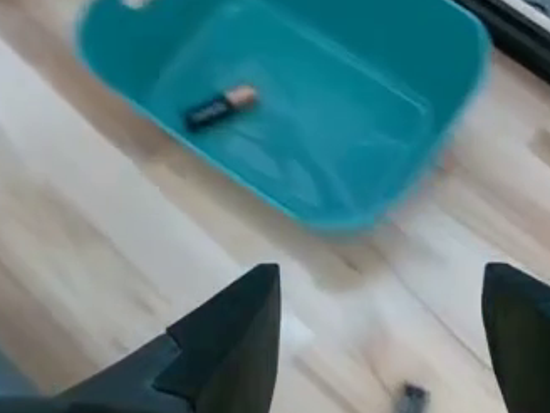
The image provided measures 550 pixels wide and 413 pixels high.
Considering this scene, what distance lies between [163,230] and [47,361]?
9.8 centimetres

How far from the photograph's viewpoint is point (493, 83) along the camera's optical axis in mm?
355

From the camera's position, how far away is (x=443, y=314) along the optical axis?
1.017ft

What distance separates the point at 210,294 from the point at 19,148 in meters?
0.166

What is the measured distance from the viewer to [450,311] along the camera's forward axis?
12.22 inches

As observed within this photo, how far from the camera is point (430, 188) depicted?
336 mm

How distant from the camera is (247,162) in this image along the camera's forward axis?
35.3cm

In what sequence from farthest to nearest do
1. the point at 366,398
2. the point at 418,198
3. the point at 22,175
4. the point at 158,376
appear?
the point at 22,175
the point at 418,198
the point at 366,398
the point at 158,376

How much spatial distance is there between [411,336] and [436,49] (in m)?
0.169

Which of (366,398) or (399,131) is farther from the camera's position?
(399,131)

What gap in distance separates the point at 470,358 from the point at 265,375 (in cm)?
24.0

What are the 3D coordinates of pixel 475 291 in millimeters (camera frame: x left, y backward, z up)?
(-119, -313, -50)

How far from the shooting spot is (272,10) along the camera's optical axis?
15.15 inches

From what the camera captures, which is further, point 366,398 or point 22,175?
point 22,175

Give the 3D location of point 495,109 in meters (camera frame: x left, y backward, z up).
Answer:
(-0.147, -0.349, 0.064)

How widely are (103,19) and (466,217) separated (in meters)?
0.244

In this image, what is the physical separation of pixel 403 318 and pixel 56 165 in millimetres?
243

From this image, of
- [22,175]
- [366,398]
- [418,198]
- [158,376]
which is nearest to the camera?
[158,376]

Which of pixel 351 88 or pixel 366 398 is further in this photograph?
pixel 351 88

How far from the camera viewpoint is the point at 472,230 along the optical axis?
325mm

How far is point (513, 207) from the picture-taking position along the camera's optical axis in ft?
1.070

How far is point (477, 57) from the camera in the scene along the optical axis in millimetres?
277

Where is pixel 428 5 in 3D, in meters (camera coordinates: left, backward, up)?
(-0.086, -0.295, 0.112)
